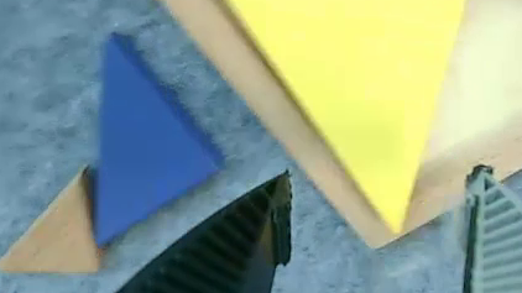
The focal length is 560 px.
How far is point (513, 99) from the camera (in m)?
0.148
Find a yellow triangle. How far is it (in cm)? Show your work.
Pixel: (57, 245)
Edge pixels: (40, 216), (97, 269)
Size in pixels = sqrt((97 - 40)^2 + (269 - 216)^2) = 78 px
Real size: about 2.3 cm
Depth = focal length * real size / size in pixels = 560 * 2.3 / 78 = 16.5 cm
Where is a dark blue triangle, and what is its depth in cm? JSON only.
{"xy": [156, 155], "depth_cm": 15.2}
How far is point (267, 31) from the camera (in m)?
0.139
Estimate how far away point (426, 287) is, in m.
0.178
